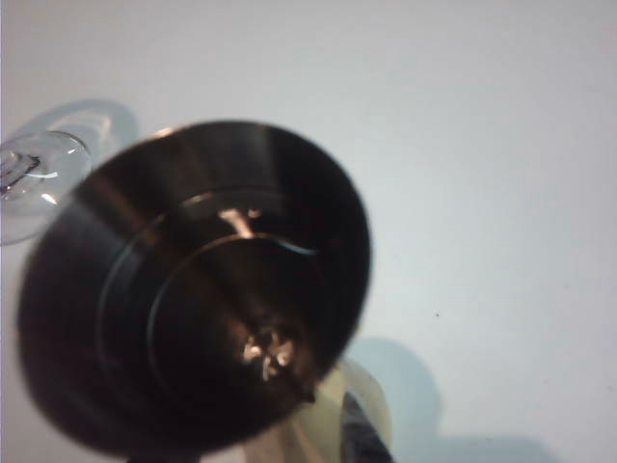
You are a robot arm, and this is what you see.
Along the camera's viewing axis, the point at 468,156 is 21.2 centimeters out.
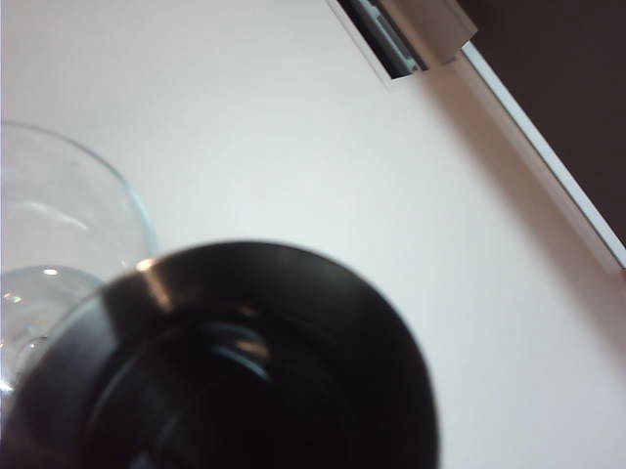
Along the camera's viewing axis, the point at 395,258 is 37.8 centimeters out.
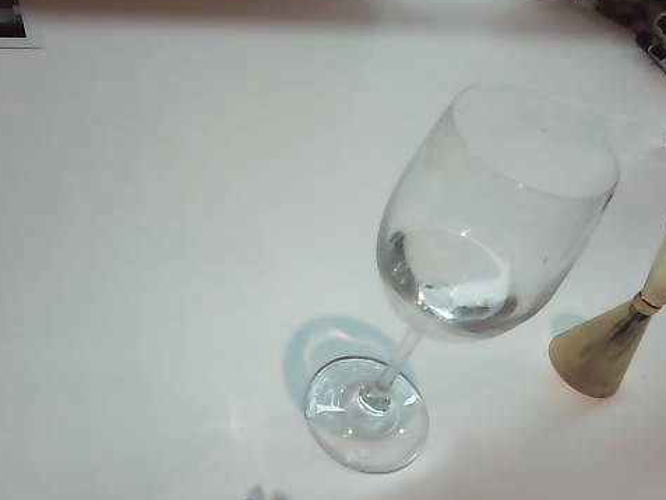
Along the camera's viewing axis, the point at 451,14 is 76.8 centimeters out.
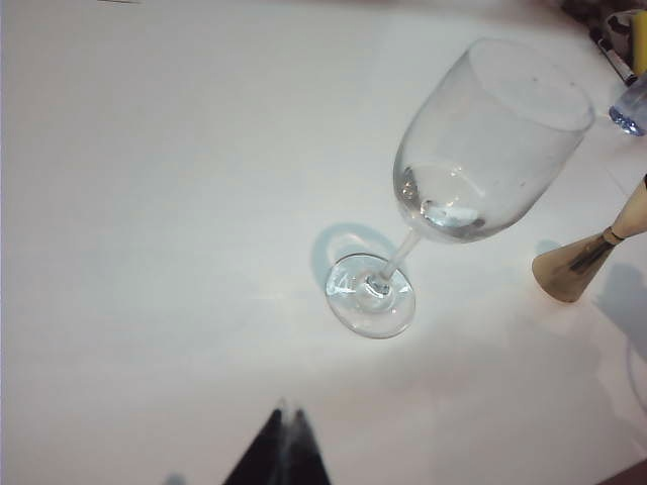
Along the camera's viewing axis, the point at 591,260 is 38.7 centimeters out.
